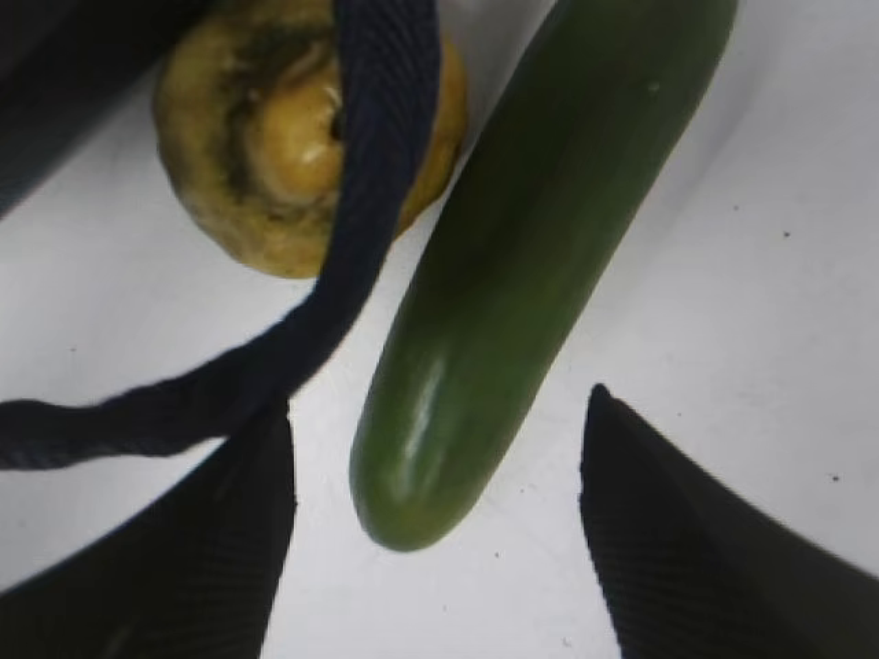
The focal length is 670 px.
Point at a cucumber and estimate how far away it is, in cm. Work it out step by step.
Position in the image: (536, 262)
Edges: (444, 208), (593, 291)
Size in the image = sqrt((593 - 444)**2 + (291 - 208)**2) = 171 px
Physical size ~ 4.2 cm
Depth = focal length * physical size / size in the image = 670 * 4.2 / 171 = 16.5 cm
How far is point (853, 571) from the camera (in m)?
0.071
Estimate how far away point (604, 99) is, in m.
0.148
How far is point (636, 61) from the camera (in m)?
0.147
